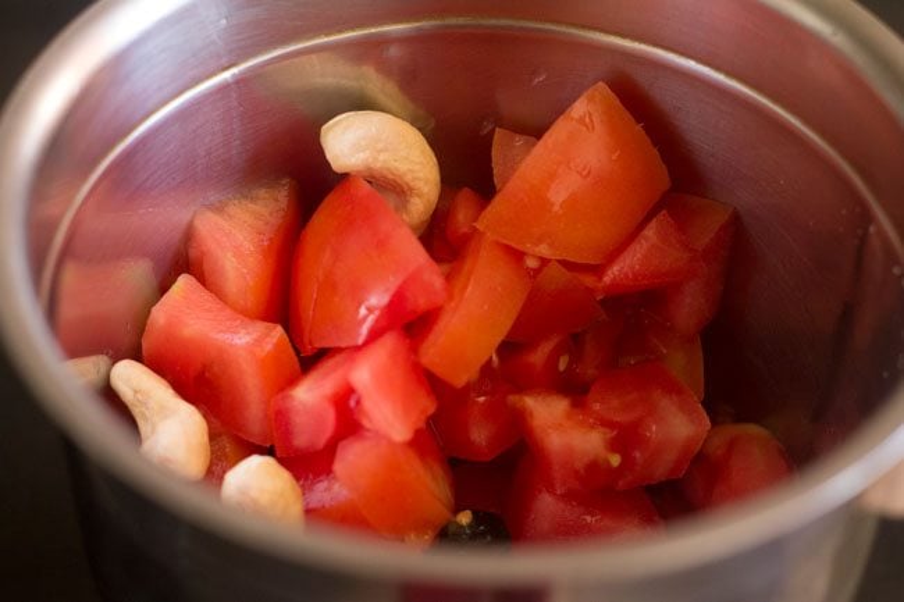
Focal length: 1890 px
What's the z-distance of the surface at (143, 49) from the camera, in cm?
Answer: 27.1 cm
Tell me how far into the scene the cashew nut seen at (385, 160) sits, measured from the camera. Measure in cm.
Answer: 28.6 cm
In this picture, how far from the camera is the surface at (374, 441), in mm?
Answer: 270 mm
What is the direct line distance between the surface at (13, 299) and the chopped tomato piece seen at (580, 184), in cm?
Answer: 9.1 cm
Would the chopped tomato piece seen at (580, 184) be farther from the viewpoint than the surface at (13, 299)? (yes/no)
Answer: yes
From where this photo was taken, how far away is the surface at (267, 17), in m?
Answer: 0.284 m
